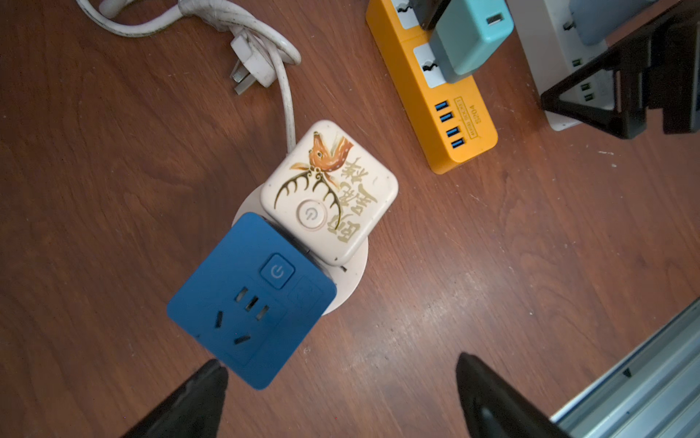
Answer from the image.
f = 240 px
> What's the depth of the blue socket adapter located at (254, 300) in this frame in inches? Digits only.
4.6
> Tell me how far it is between the blue socket adapter located at (254, 300) and the teal plug located at (469, 33). (in inches) Digits only.
8.0
> Distance from the spot at (94, 362) to the cream deer-print adapter located at (329, 190) in inches? Digits only.
8.6
> What's the z-distance of the spot at (322, 323) from the camera in inches? Digits only.
8.1
> Say which is more distant from the camera: the cream deer-print adapter located at (329, 190) or the teal plug located at (469, 33).
teal plug
